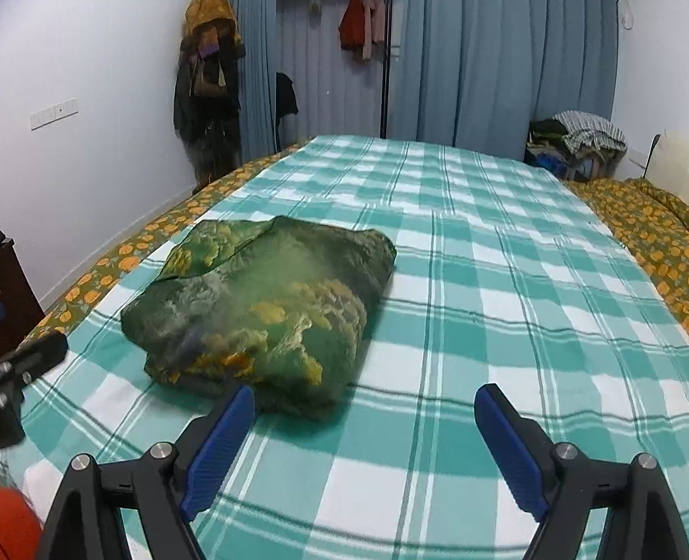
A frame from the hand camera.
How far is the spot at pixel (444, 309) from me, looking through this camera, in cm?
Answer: 45.1 centimetres
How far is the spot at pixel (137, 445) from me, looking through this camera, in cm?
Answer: 25.9 centimetres
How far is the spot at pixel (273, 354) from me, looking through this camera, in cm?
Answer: 27.8 centimetres
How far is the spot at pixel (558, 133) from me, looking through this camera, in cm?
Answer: 168.2 centimetres
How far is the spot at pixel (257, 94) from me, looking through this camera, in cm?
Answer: 220.4 centimetres
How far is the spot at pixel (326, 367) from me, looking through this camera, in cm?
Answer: 28.5 centimetres
